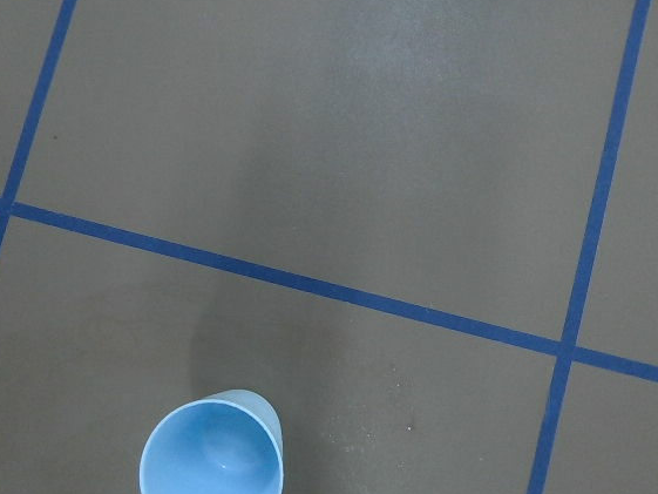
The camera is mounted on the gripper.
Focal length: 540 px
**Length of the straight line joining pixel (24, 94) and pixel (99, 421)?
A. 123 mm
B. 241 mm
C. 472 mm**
B. 241 mm

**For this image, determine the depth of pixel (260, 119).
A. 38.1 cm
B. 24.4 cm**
A. 38.1 cm

